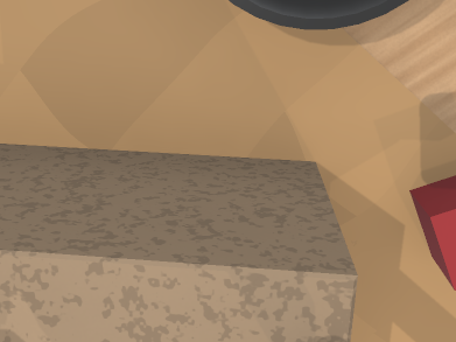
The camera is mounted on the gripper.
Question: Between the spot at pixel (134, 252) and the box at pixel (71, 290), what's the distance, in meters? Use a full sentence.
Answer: A string stretched from the spot at pixel (134, 252) to the box at pixel (71, 290) would measure 0.016 meters.

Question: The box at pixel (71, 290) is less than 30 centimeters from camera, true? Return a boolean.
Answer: True

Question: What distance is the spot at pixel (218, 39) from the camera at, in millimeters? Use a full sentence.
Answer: From where the picture was taken, the spot at pixel (218, 39) is about 208 millimeters away.

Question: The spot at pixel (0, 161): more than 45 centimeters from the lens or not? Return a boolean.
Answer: False

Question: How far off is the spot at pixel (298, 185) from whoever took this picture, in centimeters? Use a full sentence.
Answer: In this image, the depth of the spot at pixel (298, 185) is roughly 19.2 centimeters.

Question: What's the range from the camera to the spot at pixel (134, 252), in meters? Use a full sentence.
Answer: The spot at pixel (134, 252) lies at roughly 0.138 meters from the camera.

